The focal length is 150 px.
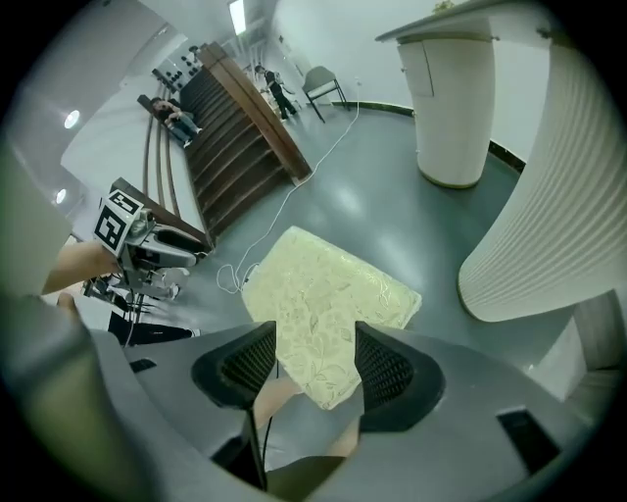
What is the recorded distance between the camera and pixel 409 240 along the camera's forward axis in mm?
614

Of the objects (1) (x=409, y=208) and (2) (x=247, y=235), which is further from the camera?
(2) (x=247, y=235)

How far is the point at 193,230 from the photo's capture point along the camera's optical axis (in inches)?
55.26

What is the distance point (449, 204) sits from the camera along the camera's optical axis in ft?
1.868

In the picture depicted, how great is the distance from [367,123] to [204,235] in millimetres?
2231

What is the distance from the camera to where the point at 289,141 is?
1.019m

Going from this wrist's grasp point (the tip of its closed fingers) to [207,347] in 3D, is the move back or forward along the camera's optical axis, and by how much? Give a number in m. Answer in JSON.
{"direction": "back", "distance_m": 0.057}

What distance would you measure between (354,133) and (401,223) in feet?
3.945

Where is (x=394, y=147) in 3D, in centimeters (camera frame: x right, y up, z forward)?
(61.5, 78.7, 91.5)

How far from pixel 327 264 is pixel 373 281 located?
8.7cm

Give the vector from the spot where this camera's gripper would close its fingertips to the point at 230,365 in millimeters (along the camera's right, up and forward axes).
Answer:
(-27, 6, -59)

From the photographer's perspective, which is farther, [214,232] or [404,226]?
[214,232]

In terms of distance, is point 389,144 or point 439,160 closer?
point 439,160

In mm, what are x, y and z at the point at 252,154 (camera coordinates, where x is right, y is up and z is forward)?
(-685, 1075, 1418)

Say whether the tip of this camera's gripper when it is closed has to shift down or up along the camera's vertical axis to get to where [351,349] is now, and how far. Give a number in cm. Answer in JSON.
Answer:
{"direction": "down", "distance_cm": 9.0}

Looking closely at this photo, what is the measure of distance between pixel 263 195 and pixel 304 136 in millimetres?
1118

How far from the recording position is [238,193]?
1.527 meters

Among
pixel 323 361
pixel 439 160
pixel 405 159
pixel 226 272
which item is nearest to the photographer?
pixel 323 361

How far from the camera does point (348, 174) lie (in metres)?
1.023

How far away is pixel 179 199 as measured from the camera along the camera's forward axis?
1.477 meters

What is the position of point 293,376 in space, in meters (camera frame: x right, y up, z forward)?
(-0.034, -0.209, 0.203)

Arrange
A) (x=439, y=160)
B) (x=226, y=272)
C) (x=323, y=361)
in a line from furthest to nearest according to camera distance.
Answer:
(x=226, y=272), (x=439, y=160), (x=323, y=361)

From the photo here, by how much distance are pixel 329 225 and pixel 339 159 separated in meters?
0.700

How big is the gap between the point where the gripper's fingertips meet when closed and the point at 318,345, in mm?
139

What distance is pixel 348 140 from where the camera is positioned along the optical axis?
1.241 m

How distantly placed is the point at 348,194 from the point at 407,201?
0.375 metres

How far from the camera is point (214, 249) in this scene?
5.130ft
